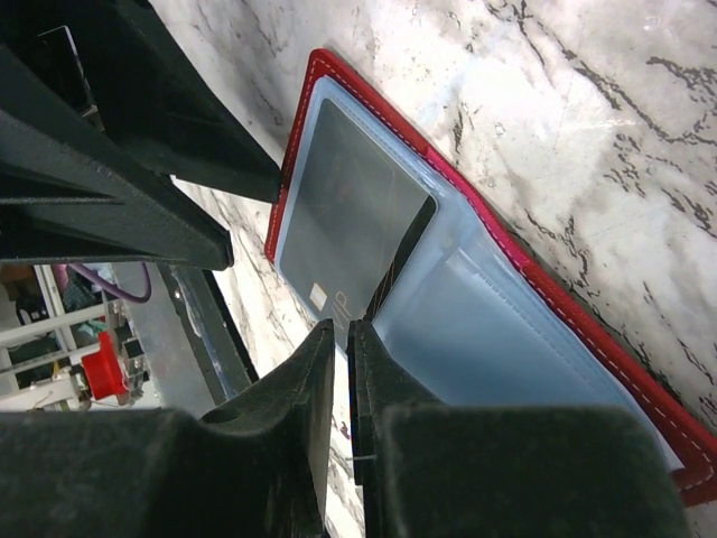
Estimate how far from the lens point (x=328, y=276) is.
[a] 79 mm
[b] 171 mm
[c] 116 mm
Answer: [b]
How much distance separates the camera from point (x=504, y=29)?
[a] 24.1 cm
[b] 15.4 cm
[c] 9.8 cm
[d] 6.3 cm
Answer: [c]
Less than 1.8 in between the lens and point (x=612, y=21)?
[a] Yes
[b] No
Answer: [b]
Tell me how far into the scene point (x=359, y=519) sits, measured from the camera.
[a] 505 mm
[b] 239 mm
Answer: [b]
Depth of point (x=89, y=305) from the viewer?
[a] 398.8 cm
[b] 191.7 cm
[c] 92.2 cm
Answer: [b]
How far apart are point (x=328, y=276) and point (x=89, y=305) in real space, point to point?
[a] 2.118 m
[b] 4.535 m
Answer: [a]
